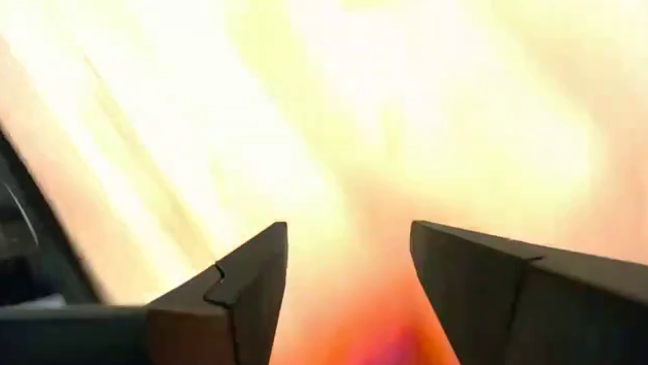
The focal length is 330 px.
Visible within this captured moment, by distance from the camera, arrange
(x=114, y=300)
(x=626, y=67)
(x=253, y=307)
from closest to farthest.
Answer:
(x=253, y=307)
(x=626, y=67)
(x=114, y=300)

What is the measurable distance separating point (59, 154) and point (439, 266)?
0.940ft

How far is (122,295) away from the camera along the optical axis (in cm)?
24.2

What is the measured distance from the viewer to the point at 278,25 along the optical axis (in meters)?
0.23

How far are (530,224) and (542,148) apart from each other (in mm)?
46

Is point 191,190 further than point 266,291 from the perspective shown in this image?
Yes

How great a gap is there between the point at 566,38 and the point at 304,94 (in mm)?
163

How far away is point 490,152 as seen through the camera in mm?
205

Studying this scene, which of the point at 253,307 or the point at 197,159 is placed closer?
the point at 253,307

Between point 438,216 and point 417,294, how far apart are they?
0.166 feet

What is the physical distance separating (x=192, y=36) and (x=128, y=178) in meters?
0.11

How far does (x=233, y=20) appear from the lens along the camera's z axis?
0.759ft

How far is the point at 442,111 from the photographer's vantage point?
0.21 meters

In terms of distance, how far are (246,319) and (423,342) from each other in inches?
7.03

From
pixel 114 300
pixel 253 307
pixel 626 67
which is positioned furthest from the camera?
pixel 114 300

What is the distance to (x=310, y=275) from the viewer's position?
0.721 feet

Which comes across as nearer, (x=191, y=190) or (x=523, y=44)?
(x=523, y=44)

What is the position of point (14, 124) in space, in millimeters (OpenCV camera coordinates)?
(-242, -45, 258)

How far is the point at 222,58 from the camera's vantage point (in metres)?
0.23

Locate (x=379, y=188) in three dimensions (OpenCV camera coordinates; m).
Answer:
(0.035, 0.004, 0.214)

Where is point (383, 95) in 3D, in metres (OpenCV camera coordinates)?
(0.038, -0.056, 0.215)

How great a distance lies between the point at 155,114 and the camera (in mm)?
239

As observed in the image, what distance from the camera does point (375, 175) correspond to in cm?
21.5
